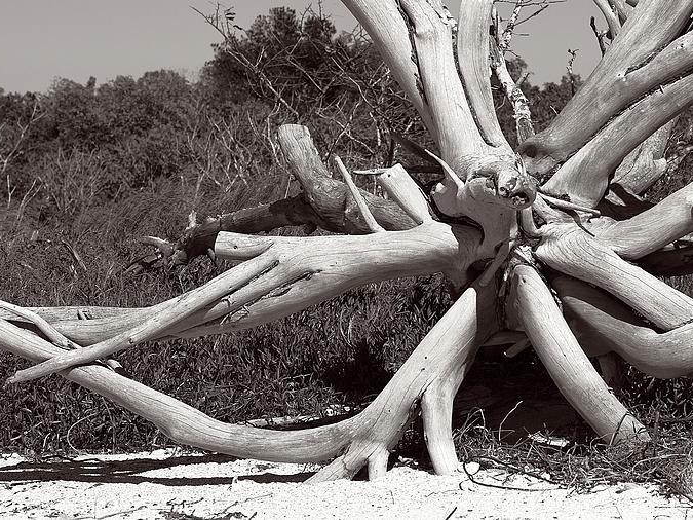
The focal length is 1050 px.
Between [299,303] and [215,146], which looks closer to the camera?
[299,303]

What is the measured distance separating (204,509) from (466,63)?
2.32m

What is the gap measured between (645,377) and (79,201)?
925 centimetres

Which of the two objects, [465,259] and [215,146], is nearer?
[465,259]

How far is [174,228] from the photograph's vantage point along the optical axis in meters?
9.35

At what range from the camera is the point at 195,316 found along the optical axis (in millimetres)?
4509

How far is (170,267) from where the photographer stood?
6911 mm

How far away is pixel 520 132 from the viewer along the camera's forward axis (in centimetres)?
546

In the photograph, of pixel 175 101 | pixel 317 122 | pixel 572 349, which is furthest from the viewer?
pixel 175 101

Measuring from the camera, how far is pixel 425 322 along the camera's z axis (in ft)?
19.2

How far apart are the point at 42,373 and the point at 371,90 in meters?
5.29

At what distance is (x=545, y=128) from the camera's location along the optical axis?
4931 mm

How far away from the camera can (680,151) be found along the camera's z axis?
5830 millimetres

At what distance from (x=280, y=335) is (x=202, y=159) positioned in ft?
27.0

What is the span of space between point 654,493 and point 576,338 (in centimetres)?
94

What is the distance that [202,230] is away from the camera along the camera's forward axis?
656 cm

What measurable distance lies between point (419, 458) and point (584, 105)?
1747mm

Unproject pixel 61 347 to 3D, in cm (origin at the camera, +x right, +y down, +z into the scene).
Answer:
(-124, 38, 457)

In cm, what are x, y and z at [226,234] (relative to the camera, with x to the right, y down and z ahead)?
(-55, -11, 475)

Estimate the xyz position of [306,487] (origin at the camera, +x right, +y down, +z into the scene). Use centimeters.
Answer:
(-16, 90, 414)

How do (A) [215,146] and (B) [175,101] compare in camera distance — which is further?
(B) [175,101]

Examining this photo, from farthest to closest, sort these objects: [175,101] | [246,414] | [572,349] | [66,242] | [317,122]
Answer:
[175,101] → [317,122] → [66,242] → [246,414] → [572,349]

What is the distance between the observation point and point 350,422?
433 cm
